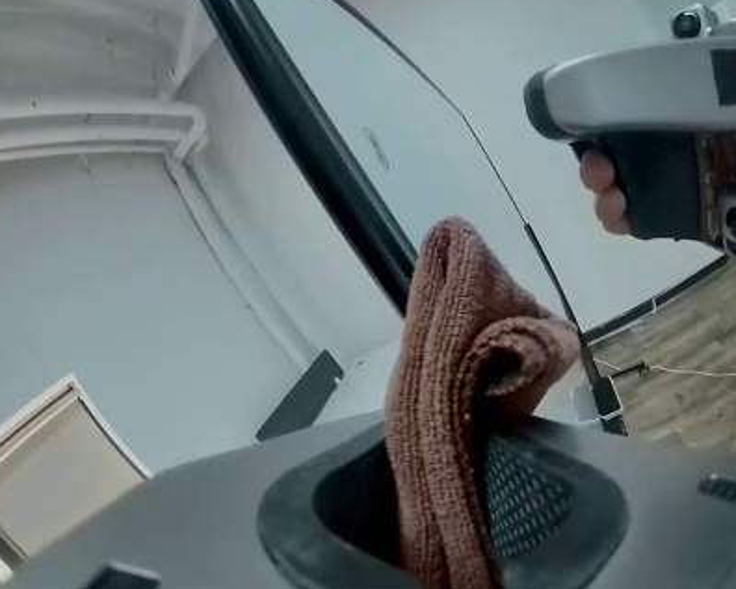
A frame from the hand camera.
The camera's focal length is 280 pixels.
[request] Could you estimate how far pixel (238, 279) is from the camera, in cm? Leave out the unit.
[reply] 189.0
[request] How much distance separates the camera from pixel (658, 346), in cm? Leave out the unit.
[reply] 116.6
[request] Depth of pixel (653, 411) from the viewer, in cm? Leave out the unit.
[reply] 95.0
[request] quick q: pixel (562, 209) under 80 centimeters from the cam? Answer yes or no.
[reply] no
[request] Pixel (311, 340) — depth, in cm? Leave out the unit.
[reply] 210.8
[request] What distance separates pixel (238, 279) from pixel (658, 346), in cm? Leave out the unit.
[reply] 278.6
